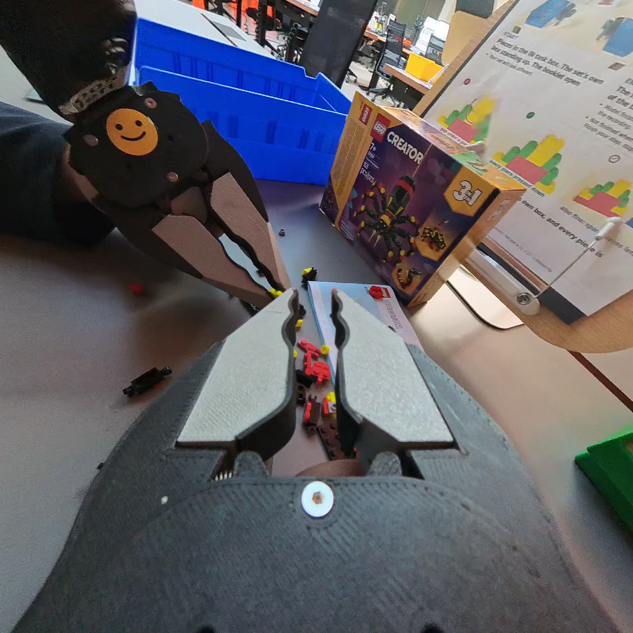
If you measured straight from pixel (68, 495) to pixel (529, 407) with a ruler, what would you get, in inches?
approx. 14.2 inches
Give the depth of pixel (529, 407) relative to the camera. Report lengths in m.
approx. 0.263 metres
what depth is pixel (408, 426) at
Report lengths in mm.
approx. 67 millimetres
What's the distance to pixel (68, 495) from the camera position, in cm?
approx. 13.6 centimetres
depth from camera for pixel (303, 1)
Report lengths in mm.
approx. 2872 millimetres
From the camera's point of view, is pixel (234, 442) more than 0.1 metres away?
no
